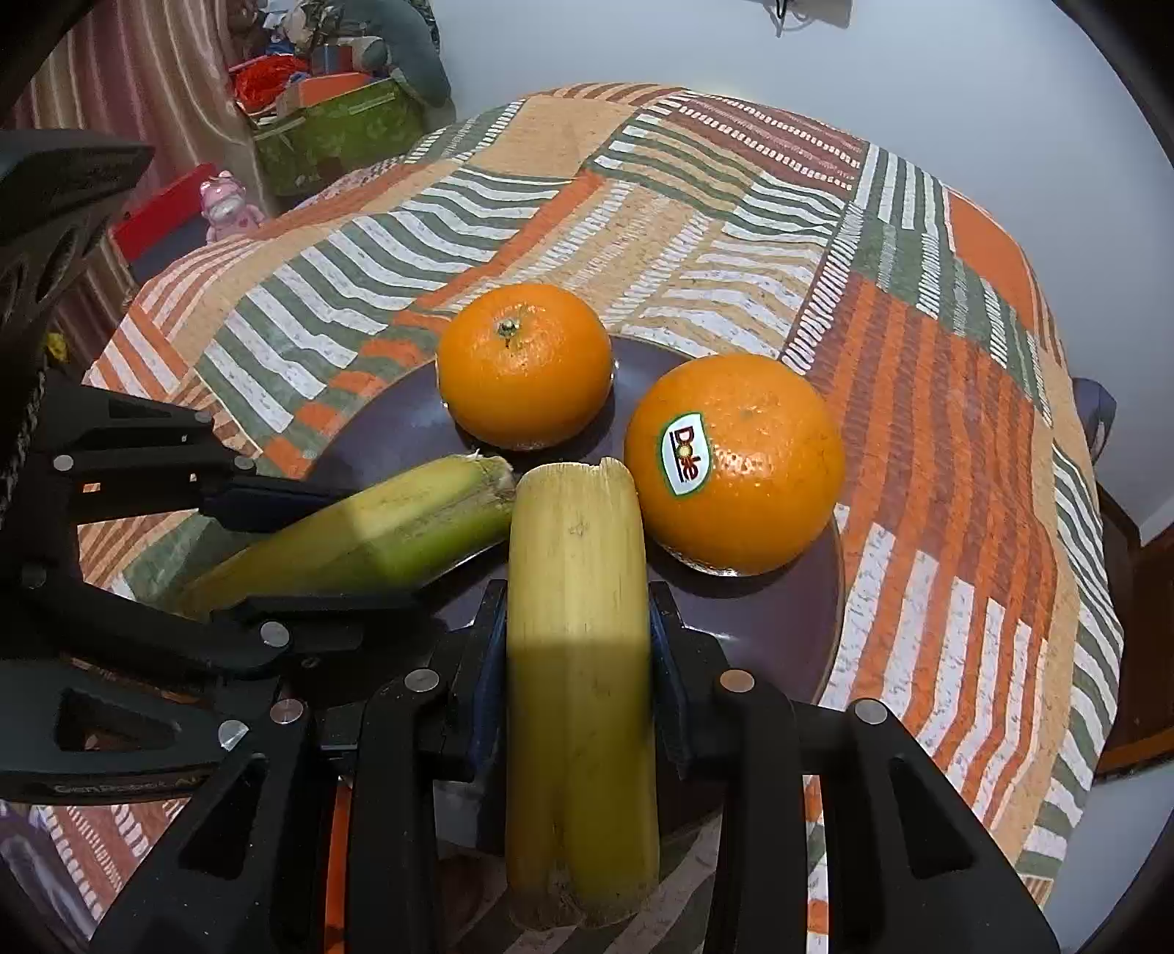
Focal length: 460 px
Estimate the Dole sticker at x=685, y=455's real width, not how big it looks in the image. Answer in inches.
Answer: Somewhere near 0.5 in.
What depth does the camera see the striped patchwork tablecloth at x=917, y=440 at in inches?
Answer: It's 6.5 in away.
What's the 3D distance the plate at x=770, y=631 to the striped patchwork tablecloth at x=917, y=440 in inches?
Answer: Approximately 4.9 in.
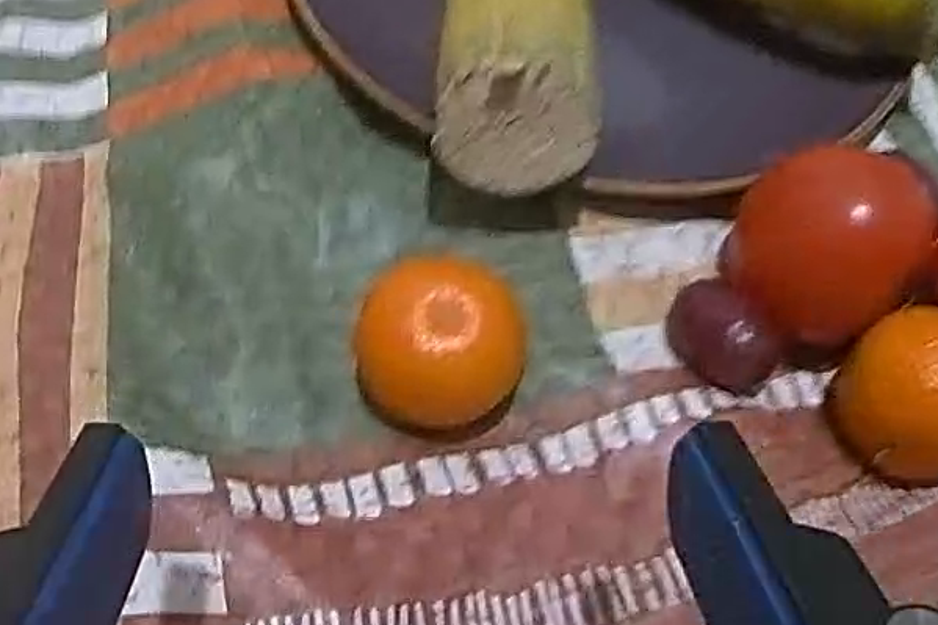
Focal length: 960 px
Estimate the small mandarin at x=439, y=342's real width, not how big it looks in the image. Answer in inches.
Answer: Somewhere near 1.4 in.
What depth does the camera see the dark round plate at x=696, y=108 at in inches?
Answer: It's 9.7 in away.
What's the 3D distance the dark round plate at x=696, y=108 to the small mandarin at x=439, y=342 in inches?
Answer: Approximately 4.2 in.
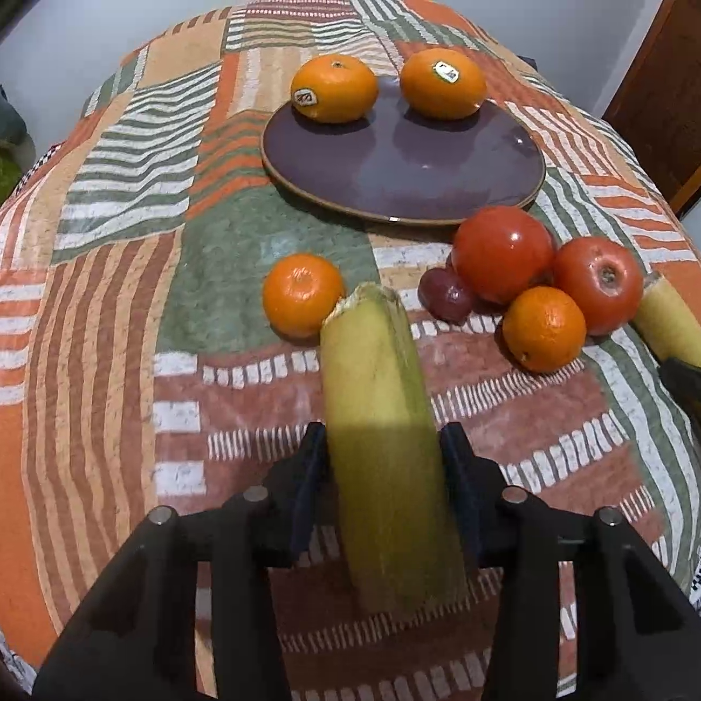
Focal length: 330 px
Estimate the banana at x=379, y=409's real width, not how big it looks in the image. Answer in inches.
Answer: Somewhere near 1.4 in.
What depth does the camera see the cloth at x=115, y=323 at in inches?
Answer: It's 4.9 in away.
What's the 3D distance the cloth at x=115, y=323 to the banana at x=379, y=409 in inches?
Answer: Approximately 5.5 in.
